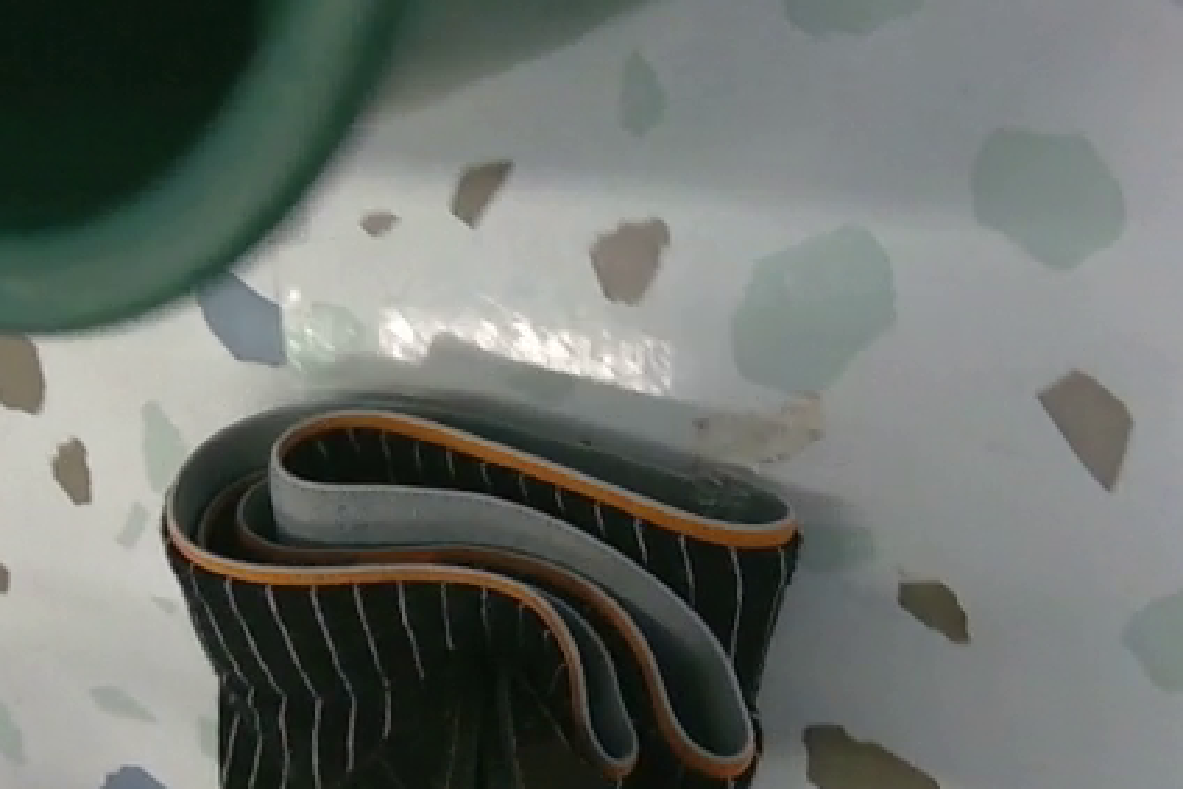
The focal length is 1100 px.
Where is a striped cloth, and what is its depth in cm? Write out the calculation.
Pixel: (386, 550)
Edge pixels: (193, 620), (768, 637)
Size in pixels = sqrt((768 - 193)**2 + (637 - 620)**2) = 575 px
Real size ~ 7.4 cm
Depth = focal length * real size / size in pixels = 1100 * 7.4 / 575 = 14.2 cm
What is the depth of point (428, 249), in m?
0.140
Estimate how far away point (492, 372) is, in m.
0.144
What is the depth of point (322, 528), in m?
0.141
